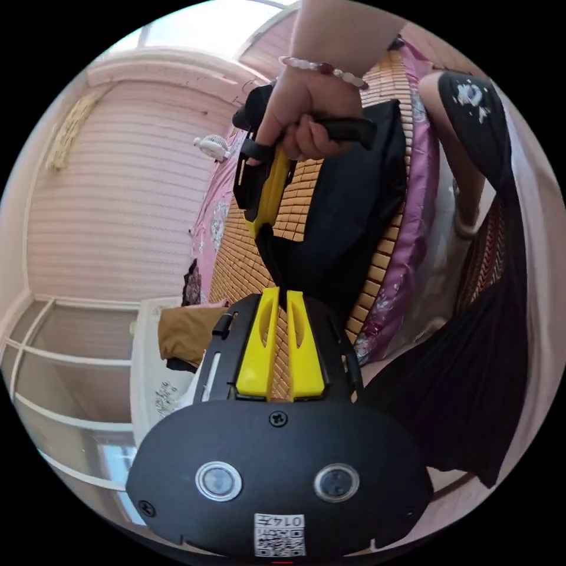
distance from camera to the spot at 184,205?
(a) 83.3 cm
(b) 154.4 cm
(b) 154.4 cm
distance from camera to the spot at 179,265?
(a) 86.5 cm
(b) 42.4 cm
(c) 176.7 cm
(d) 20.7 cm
(c) 176.7 cm
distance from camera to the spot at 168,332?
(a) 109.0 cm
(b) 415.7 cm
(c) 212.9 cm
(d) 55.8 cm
(d) 55.8 cm
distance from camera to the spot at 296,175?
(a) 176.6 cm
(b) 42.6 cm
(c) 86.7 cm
(b) 42.6 cm
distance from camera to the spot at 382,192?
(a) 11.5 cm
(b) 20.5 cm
(b) 20.5 cm
